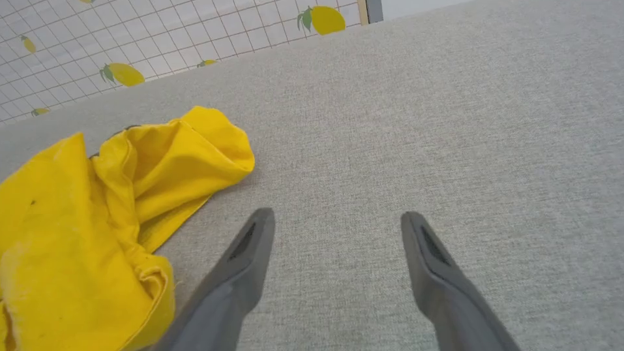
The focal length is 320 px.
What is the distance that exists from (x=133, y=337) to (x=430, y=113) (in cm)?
20.3

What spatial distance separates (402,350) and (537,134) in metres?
0.142

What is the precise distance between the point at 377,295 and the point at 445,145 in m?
0.098

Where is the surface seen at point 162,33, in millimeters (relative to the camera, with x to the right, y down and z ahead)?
(-385, -365, 853)

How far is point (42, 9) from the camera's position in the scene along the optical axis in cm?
81.0

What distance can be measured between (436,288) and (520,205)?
0.104m

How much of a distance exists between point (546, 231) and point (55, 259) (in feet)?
0.751

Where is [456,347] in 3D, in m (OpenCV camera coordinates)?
(0.030, 0.036, 0.064)

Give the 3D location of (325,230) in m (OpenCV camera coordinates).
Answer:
(0.007, 0.029, 0.166)

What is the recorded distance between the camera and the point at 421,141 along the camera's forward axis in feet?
0.630

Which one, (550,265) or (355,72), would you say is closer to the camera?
(550,265)

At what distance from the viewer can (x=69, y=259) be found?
6.02 inches

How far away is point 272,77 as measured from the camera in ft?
1.016

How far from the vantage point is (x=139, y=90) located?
383 millimetres

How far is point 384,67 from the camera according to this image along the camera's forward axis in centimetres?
26.6

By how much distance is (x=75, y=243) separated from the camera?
0.509 feet

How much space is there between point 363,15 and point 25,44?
89.6 cm

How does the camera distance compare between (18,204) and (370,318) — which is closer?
(370,318)

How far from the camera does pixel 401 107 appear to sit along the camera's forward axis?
0.722 ft

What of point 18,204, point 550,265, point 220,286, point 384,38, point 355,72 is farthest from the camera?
point 384,38

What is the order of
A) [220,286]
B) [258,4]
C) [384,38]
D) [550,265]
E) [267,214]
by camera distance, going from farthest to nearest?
[258,4] > [384,38] > [550,265] > [267,214] > [220,286]

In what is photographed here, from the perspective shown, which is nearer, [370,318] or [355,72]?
[370,318]

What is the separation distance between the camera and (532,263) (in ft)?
0.429
